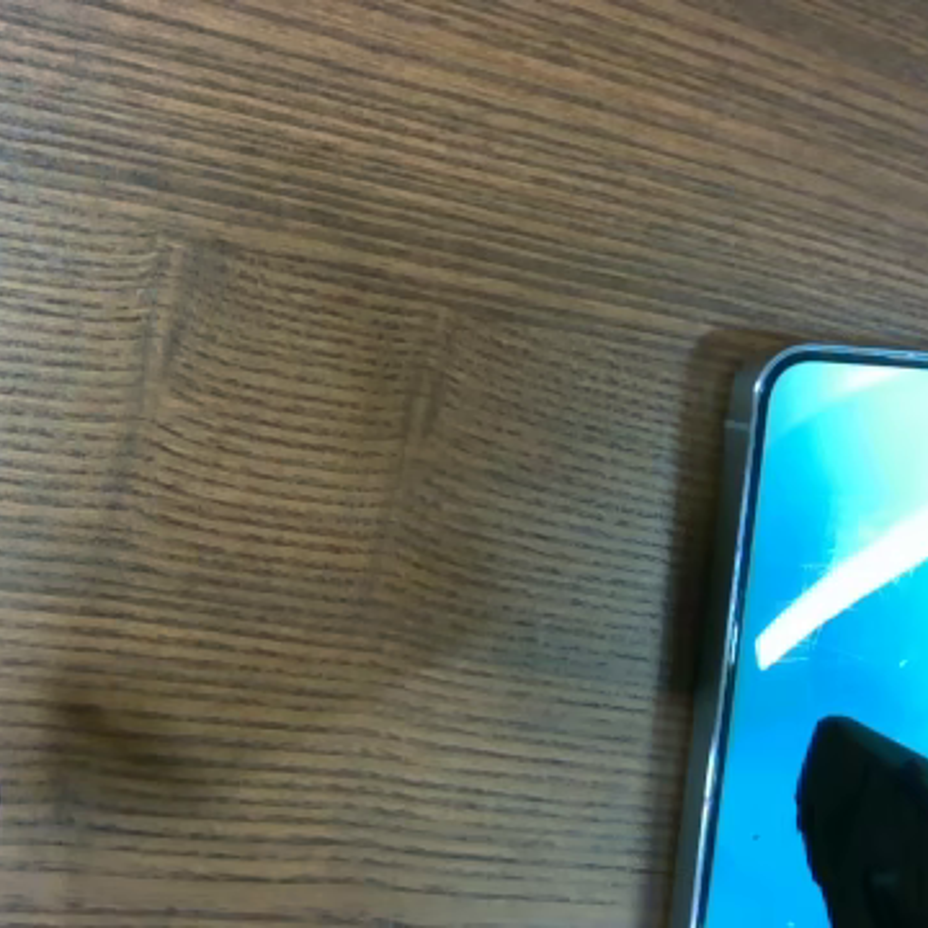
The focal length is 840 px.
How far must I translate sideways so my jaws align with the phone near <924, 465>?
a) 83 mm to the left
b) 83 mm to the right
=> b)
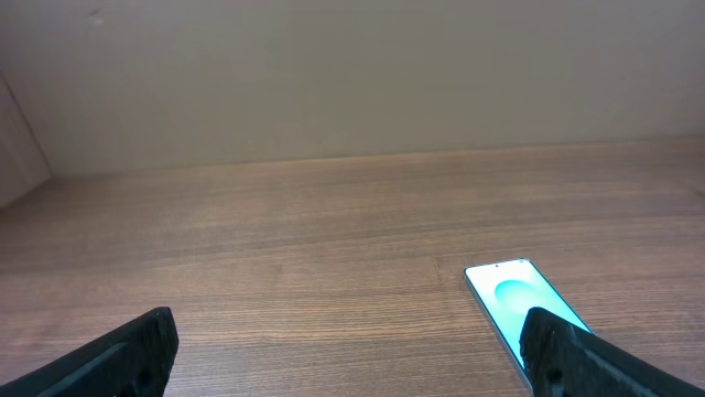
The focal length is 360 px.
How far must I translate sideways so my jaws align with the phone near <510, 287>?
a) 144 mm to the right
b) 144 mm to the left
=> a)
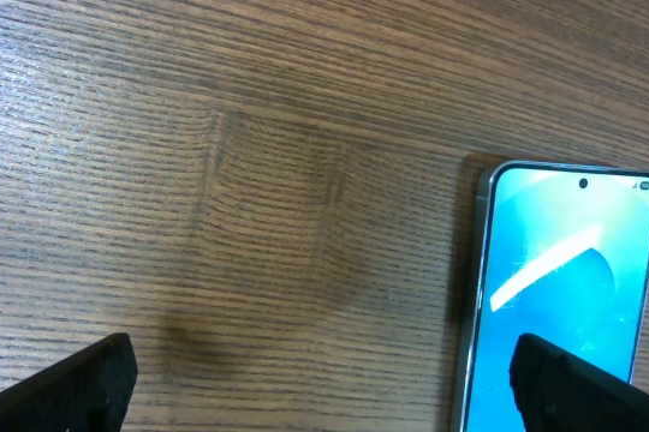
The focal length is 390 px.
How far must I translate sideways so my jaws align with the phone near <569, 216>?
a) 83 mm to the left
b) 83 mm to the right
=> b)
